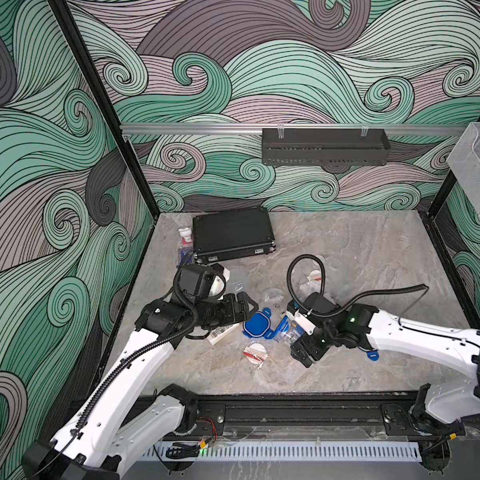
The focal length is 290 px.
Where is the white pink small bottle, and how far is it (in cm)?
(187, 242), 110.8 cm
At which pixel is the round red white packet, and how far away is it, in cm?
(256, 353), 86.0 cm
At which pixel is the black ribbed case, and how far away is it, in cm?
(238, 233), 108.0 cm
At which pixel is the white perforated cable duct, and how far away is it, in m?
(373, 449), 0.714 m
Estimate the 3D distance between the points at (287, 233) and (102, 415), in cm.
85.0
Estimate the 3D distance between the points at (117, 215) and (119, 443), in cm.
73.0
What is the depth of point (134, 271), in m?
1.099
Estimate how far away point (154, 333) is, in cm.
48.4
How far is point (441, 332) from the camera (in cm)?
48.3
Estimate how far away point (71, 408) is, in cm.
77.5
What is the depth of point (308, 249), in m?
1.118
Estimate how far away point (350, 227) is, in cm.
119.1
